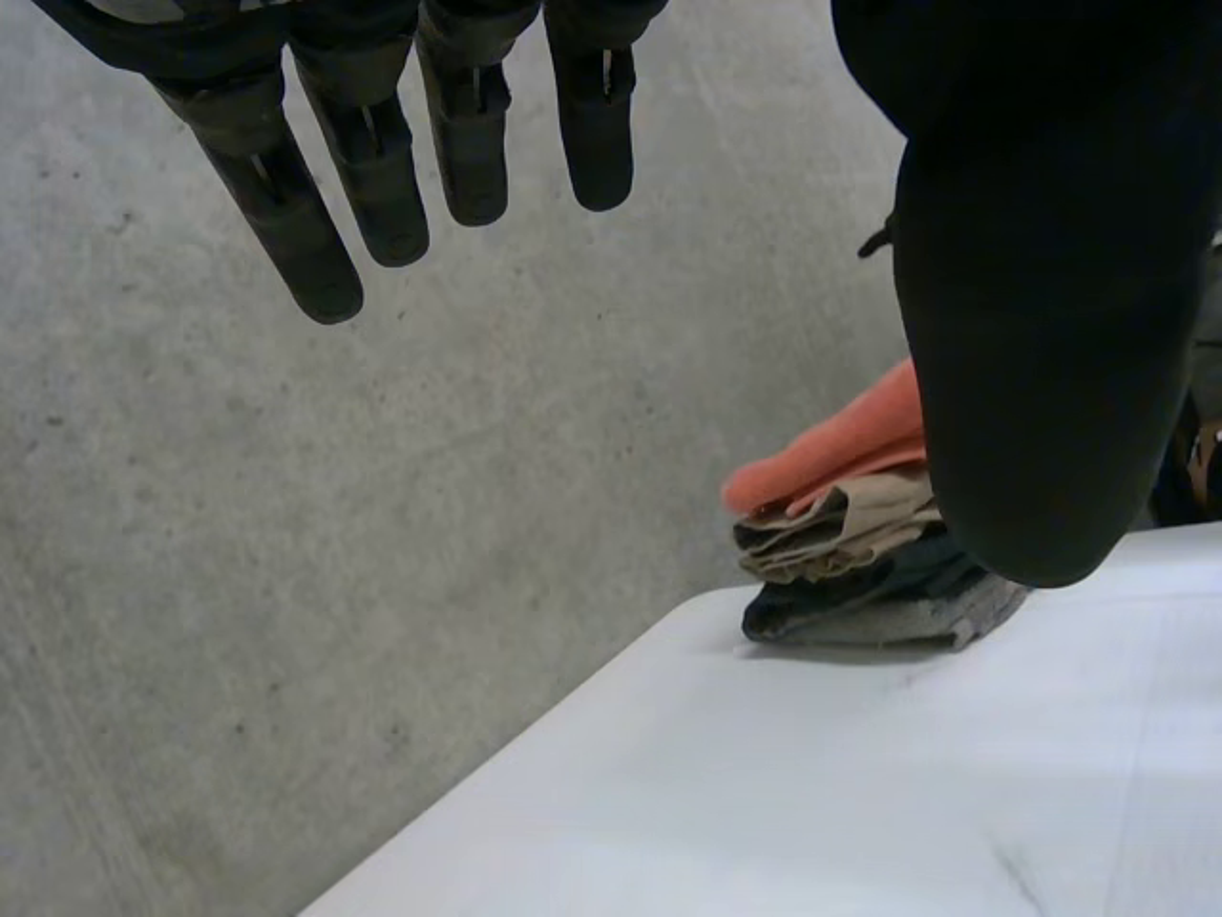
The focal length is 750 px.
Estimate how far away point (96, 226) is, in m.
0.597
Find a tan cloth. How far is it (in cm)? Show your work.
Position in the image: (871, 514)
Endpoints: (826, 495), (852, 568)
Span in pixels = sqrt((852 - 826)**2 + (568 - 495)**2) = 77 px
Real span ~ 6.0 cm
Distance from the camera = focal length * real span / span in pixels = 750 * 6.0 / 77 = 58.4 cm
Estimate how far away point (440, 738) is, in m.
0.708
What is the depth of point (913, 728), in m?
0.491
